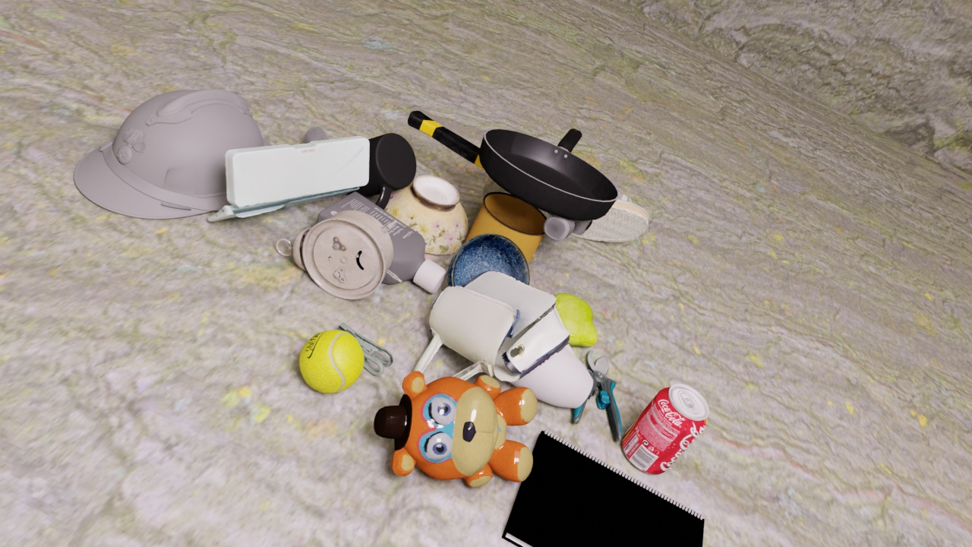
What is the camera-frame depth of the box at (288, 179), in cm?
88.5
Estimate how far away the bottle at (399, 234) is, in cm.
91.7
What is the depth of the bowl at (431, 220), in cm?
101.3
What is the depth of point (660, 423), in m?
0.779
